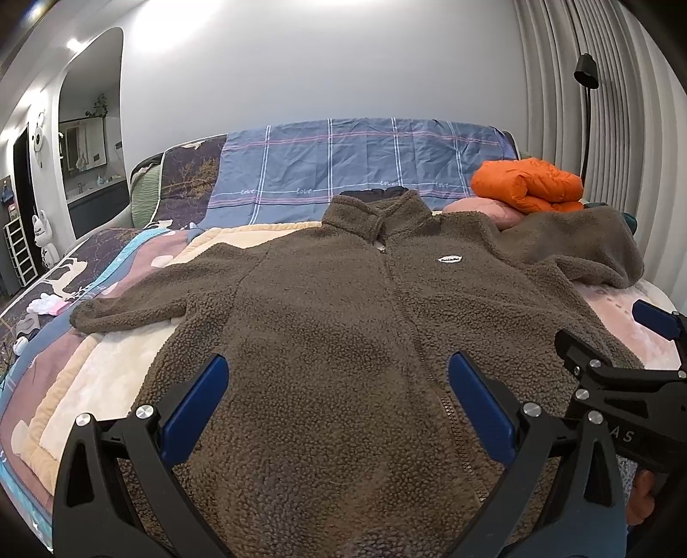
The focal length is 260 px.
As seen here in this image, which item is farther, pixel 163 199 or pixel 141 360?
pixel 163 199

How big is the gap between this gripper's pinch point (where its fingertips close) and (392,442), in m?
0.09

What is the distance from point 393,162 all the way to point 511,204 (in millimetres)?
749

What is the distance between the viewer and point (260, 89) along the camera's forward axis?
1109mm

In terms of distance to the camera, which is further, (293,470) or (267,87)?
(267,87)

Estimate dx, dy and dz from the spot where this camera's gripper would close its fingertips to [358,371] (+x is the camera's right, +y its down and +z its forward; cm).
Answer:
(1.7, 5.0, 10.7)

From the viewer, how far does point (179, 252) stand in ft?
2.25

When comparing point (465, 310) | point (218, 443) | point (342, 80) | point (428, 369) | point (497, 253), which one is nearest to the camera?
point (218, 443)

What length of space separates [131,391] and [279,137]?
4.006ft

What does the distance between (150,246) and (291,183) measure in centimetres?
65.6

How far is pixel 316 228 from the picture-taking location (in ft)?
1.75

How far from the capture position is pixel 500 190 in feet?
1.56

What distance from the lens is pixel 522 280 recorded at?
1.093 feet

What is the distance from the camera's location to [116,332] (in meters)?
0.33

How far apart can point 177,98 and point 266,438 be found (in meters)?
1.82

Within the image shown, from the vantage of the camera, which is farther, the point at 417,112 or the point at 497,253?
the point at 417,112

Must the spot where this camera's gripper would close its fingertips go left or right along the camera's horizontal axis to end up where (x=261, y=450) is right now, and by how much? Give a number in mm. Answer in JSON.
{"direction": "left", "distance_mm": 57}

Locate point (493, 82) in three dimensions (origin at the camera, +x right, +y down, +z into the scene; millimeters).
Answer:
(909, -1181, 1044)

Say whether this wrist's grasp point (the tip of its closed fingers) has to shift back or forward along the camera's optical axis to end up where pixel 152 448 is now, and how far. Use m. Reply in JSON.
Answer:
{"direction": "back", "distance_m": 0.083}

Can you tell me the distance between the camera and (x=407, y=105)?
114.2 centimetres

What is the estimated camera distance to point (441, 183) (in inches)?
42.54

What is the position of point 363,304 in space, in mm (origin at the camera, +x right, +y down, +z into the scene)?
(29, 30, 333)

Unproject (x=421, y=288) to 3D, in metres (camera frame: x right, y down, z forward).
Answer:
(0.114, 0.011, 0.363)

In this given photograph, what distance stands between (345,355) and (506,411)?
0.20m

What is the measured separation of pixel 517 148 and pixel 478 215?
108.6 cm

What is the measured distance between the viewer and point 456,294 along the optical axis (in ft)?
1.06

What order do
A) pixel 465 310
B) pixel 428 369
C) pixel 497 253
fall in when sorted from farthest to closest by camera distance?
pixel 497 253 → pixel 465 310 → pixel 428 369
